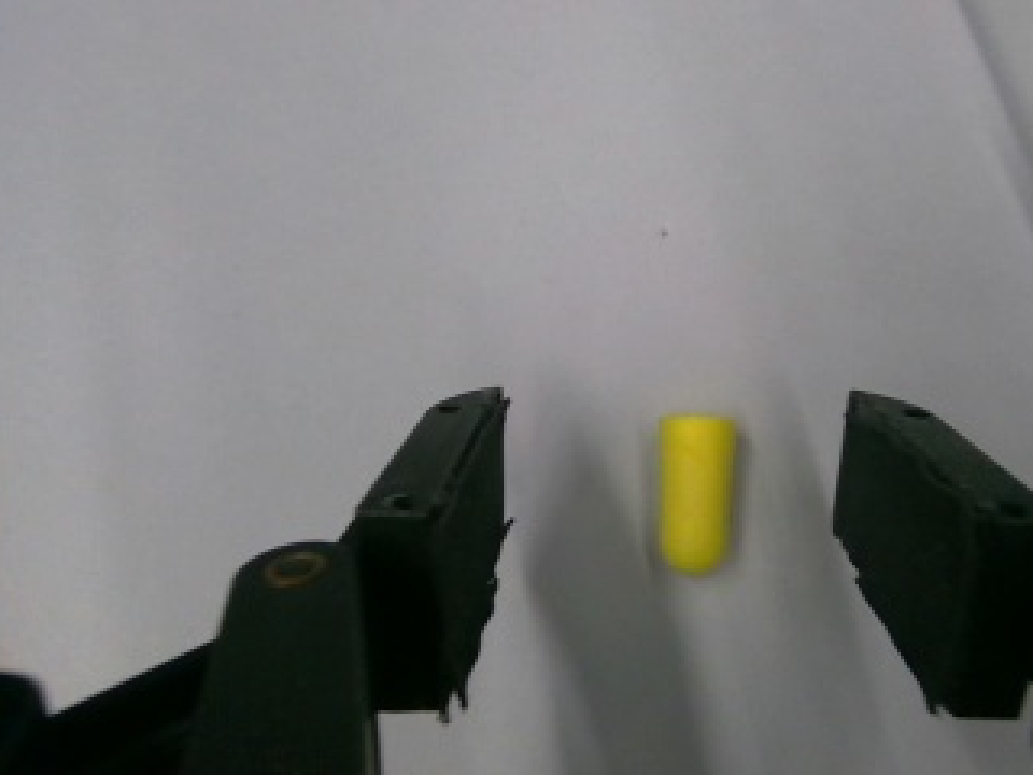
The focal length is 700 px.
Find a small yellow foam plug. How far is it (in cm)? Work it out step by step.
Pixel: (695, 492)
Edge pixels: (698, 414), (698, 573)
Size in the image = 573 - 414 = 159 px
Real size: about 2.4 cm
Distance from the camera = focal length * real size / size in the image = 700 * 2.4 / 159 = 10.6 cm
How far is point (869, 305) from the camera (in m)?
0.122
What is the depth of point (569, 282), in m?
0.127
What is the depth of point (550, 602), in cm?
11.6
